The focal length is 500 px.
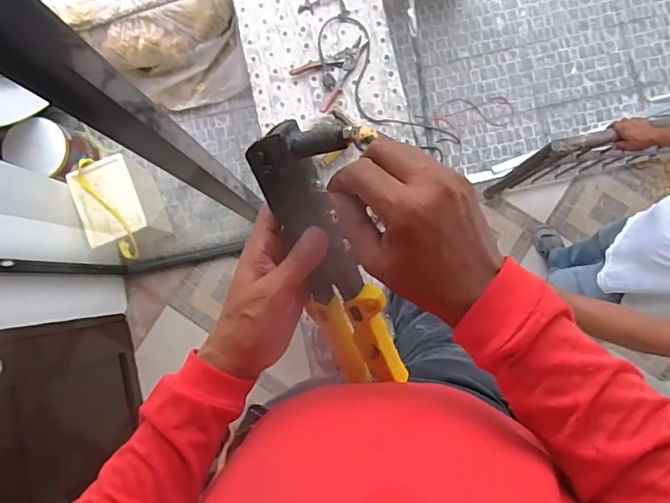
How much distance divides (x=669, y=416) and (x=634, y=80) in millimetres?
2555

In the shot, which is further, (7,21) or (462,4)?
(462,4)

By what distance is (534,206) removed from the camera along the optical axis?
2.311 meters

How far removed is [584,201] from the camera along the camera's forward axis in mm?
2322

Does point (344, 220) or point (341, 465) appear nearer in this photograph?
point (341, 465)

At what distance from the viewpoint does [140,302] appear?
243.5 centimetres

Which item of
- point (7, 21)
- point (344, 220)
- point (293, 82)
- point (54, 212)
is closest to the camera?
point (344, 220)

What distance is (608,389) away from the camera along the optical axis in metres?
0.302

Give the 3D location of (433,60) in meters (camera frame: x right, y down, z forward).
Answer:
(0.473, -0.916, 2.384)

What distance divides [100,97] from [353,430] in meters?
0.467

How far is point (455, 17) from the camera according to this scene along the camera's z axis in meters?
2.406

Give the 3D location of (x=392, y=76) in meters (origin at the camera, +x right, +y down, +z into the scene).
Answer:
(0.164, -0.500, 1.412)

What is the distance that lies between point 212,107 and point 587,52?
1.807m

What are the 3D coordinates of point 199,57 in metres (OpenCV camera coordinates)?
(-0.616, -0.878, 2.234)

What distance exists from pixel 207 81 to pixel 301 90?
42.90 inches

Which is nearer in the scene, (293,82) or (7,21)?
(7,21)

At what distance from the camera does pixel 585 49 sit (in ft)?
7.746

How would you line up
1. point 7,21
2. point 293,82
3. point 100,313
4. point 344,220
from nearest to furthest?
point 344,220
point 7,21
point 293,82
point 100,313

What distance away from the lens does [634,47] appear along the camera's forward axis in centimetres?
235.8

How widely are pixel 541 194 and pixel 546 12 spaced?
880mm

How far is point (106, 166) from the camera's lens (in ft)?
6.726

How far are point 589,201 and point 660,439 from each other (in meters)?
2.279

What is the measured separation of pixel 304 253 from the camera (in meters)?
0.364
